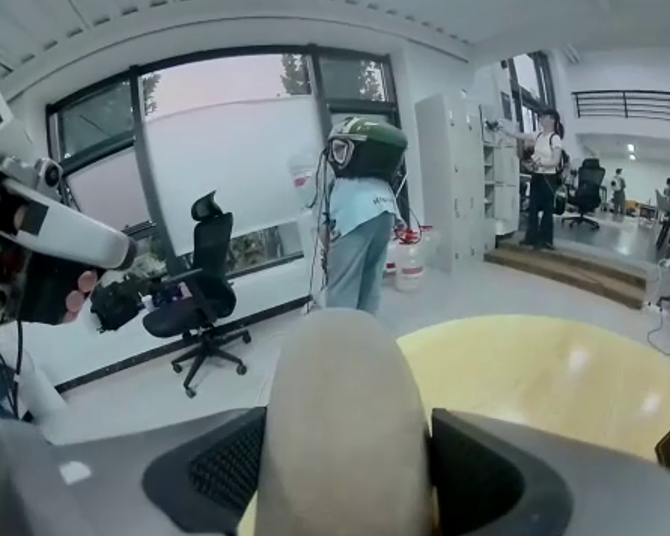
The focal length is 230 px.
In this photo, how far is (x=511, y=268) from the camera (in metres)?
2.17

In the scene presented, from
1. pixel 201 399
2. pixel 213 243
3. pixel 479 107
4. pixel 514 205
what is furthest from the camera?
pixel 514 205

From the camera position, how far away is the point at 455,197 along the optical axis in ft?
6.91

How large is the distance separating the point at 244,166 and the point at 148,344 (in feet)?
5.97

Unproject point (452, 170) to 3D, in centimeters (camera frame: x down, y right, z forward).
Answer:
(-97.2, 112.2, 201.2)

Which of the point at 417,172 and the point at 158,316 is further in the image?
the point at 417,172

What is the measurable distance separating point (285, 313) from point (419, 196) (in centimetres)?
195.3

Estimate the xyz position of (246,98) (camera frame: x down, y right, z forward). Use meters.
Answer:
(-1.621, -0.843, 1.885)

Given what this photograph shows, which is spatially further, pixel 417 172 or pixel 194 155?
pixel 417 172

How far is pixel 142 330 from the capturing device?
5.245 feet

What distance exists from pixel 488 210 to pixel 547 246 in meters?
0.86

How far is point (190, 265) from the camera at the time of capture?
1.99 m

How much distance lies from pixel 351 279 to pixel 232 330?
1.41 m

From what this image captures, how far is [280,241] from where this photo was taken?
2387mm

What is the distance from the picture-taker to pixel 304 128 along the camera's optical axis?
216.1cm

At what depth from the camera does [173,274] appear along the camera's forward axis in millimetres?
1872

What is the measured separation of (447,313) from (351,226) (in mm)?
1137

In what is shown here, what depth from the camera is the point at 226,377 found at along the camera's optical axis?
1365 mm

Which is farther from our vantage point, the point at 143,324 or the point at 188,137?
the point at 188,137

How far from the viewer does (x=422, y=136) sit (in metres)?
2.21

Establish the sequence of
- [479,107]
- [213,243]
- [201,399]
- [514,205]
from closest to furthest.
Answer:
[201,399], [213,243], [479,107], [514,205]

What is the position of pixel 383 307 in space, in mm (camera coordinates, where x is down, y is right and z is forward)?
(334, 407, 1870)

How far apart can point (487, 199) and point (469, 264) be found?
854mm
